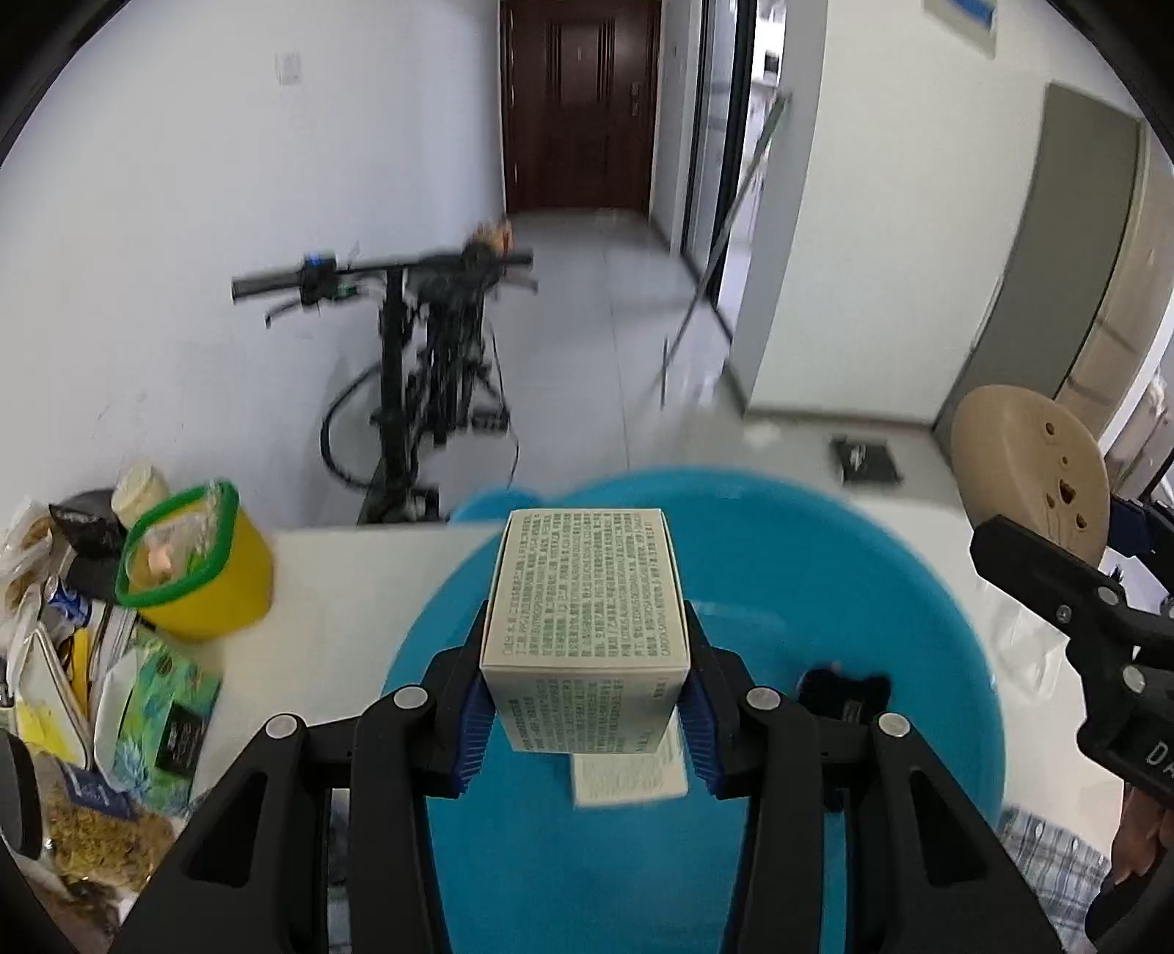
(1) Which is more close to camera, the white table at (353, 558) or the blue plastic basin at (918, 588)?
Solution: the blue plastic basin
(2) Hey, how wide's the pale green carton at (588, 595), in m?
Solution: approximately 0.042 m
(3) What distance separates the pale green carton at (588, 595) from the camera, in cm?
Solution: approximately 9.8 cm
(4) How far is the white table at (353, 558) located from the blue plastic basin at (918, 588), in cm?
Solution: approximately 41.8 cm
